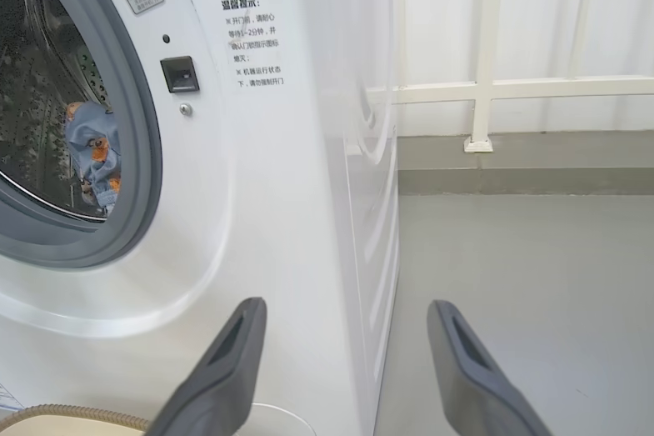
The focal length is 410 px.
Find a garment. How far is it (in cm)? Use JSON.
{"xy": [92, 137], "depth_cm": 44.8}
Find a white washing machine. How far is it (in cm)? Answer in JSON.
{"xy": [70, 293], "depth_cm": 41.8}
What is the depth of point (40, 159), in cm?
48.1
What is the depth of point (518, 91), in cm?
92.1
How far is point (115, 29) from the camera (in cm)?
25.2
